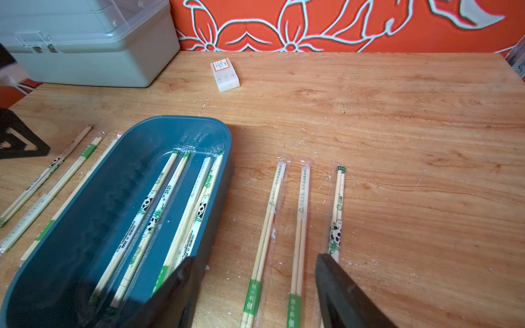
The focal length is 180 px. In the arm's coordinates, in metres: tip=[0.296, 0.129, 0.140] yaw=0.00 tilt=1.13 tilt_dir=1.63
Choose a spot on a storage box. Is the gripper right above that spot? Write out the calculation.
Storage box: pixel (85, 227)
Going straight down, the gripper lands at: (271, 290)
Gap right in the picture: about -0.215 m
Gap up in the picture: about 0.055 m
Picture right, in the arm's axes = (cos(yaw), sin(yaw)) = (cos(0.00), sin(0.00)) = (1.000, 0.000)
Picture up, in the arm's axes = (-sin(yaw), cos(yaw)) = (0.000, 1.000)
Move = gap right * picture right + gap up * picture up = -0.215 * (1.000, 0.000) + 0.055 * (0.000, 1.000) = (-0.215, 0.055) m
Target = tip + move = (0.296, 0.129) + (-0.215, 0.055) = (0.081, 0.184) m
Distance to move = sqrt((-0.215)^2 + 0.055^2) = 0.222 m
Lined up (within 0.02 m)? 0.222 >= 0.02, so no
